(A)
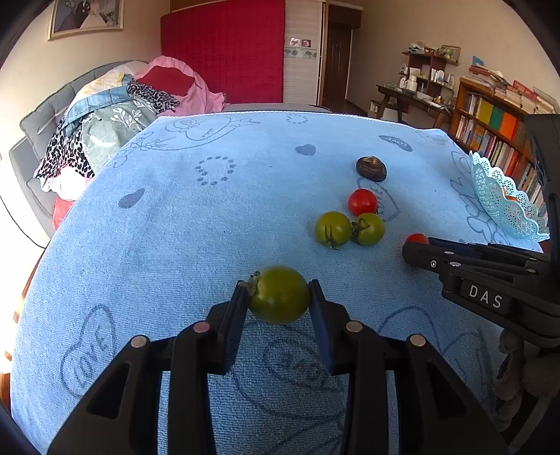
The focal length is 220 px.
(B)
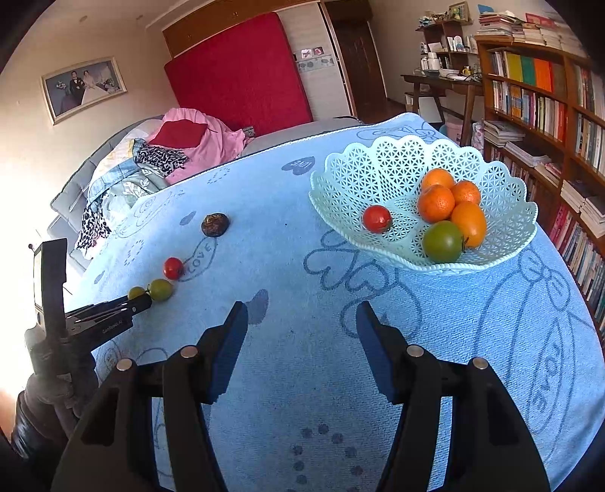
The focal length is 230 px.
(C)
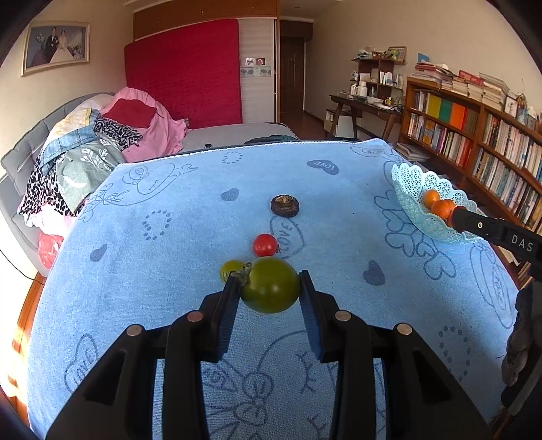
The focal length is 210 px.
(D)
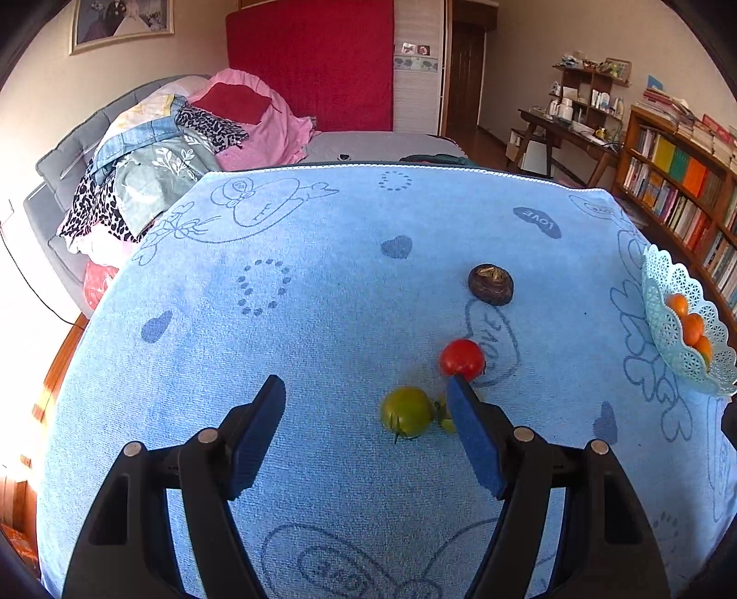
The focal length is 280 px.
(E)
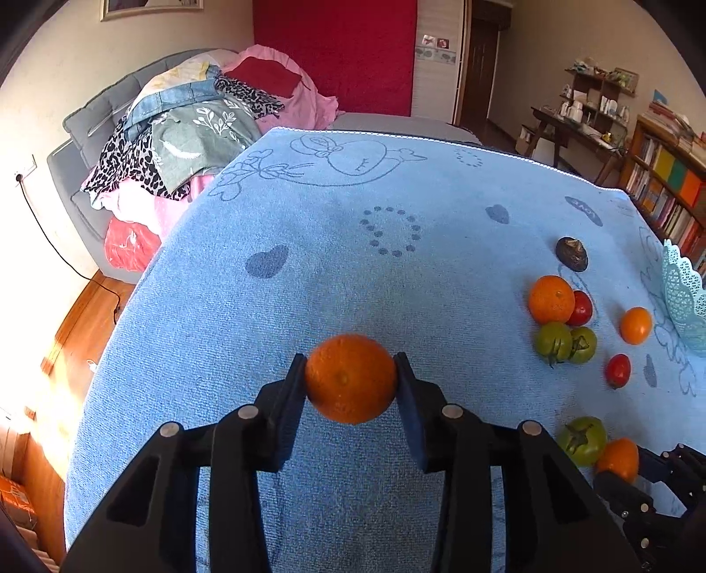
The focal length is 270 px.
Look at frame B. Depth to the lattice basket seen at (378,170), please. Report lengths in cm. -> 26.1 centimetres
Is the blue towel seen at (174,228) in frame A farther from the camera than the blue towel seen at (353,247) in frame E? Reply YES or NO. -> NO
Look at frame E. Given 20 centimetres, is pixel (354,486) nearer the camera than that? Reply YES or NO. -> YES
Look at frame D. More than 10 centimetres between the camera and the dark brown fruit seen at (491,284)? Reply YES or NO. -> YES
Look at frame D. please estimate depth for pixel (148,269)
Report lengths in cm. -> 24.7 centimetres
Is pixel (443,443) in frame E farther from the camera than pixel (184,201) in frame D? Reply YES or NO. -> NO
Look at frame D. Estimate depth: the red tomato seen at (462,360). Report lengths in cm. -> 17.0 centimetres
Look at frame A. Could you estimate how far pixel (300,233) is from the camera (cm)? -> 18.2 centimetres
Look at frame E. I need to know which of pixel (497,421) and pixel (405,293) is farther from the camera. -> Pixel (405,293)
